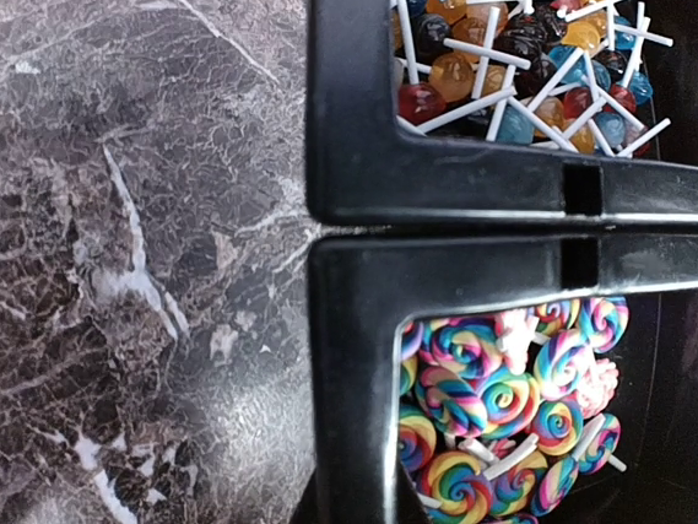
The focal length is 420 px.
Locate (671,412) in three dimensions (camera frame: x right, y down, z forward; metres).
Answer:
(0.135, 0.064, 0.133)

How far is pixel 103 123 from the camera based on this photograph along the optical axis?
12.1 centimetres

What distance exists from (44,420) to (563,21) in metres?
0.21

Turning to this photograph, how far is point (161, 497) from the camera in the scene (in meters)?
0.12

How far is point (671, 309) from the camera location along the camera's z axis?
0.452 ft

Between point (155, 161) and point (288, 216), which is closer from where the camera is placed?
point (155, 161)

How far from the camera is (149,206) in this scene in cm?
13.5

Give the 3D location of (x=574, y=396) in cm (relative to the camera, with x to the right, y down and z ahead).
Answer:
(7.8, 4.7, 12.7)

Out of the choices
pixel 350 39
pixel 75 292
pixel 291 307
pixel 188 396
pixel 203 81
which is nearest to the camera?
pixel 350 39

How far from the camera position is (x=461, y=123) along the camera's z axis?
0.360 ft

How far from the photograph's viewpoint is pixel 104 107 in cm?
12.2

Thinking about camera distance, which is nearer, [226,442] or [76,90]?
[76,90]

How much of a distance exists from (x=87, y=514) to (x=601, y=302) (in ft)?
0.60

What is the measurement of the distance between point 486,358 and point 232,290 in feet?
0.33

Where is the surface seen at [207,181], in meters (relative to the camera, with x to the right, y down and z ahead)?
(-0.056, -0.032, 0.158)

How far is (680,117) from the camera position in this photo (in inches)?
4.88

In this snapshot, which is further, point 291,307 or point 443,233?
point 291,307

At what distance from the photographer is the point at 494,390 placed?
0.12m

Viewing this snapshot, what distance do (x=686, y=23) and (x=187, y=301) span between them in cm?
22.8

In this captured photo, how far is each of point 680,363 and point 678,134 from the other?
3.63 inches

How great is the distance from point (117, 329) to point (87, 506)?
0.191 ft

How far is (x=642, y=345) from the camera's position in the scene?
14.0 centimetres

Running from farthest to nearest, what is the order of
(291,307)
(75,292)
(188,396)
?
(291,307)
(188,396)
(75,292)
